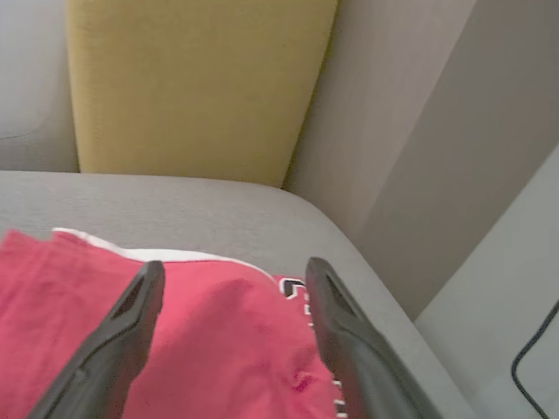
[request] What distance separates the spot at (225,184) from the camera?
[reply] approximately 42.6 centimeters
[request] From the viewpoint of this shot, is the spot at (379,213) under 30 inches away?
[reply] yes
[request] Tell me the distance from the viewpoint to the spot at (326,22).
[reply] approximately 44.0 centimeters
